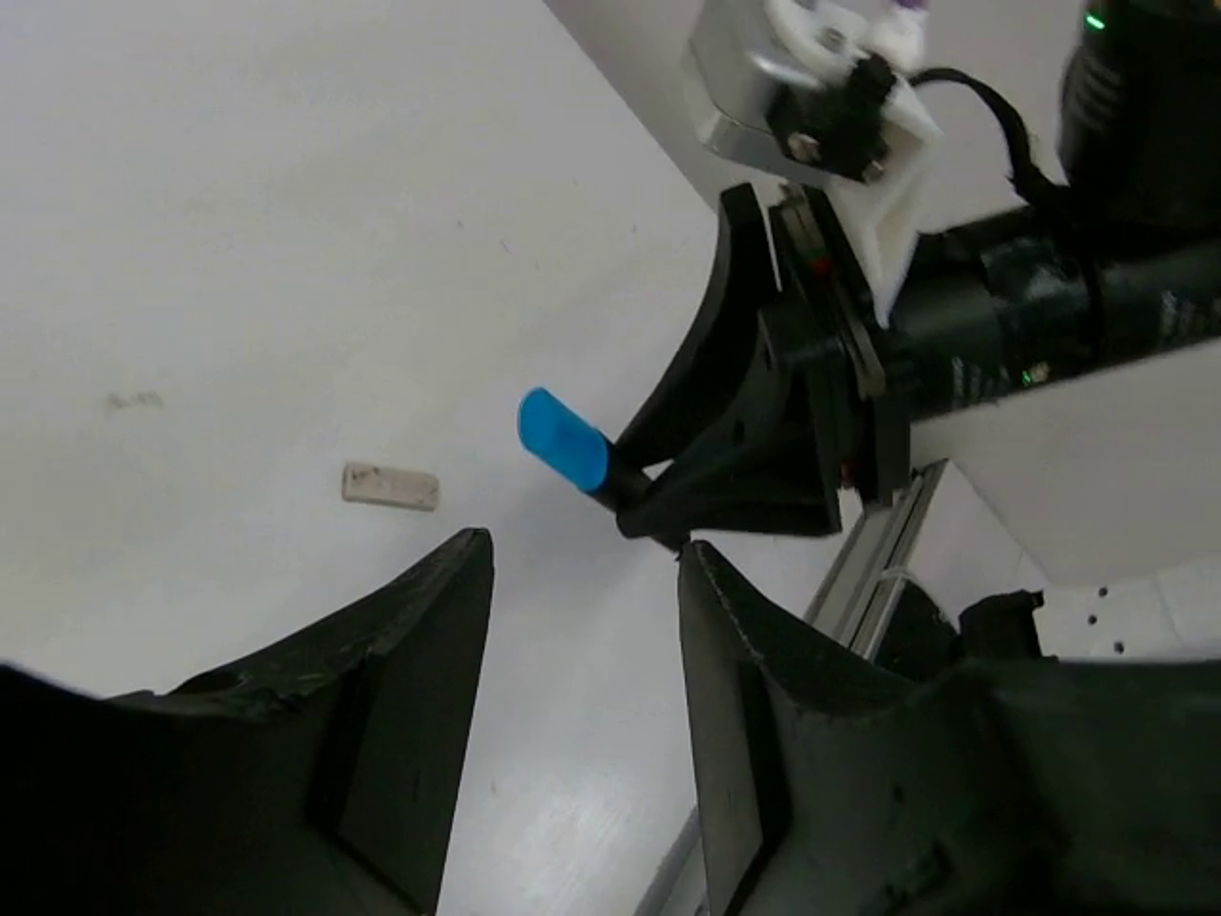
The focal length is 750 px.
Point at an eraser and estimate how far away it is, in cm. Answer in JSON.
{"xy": [390, 489], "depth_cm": 42.5}
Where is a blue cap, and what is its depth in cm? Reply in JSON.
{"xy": [565, 436], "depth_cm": 25.2}
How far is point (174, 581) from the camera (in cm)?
35.5
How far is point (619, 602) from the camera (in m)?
0.496
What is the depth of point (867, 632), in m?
0.621
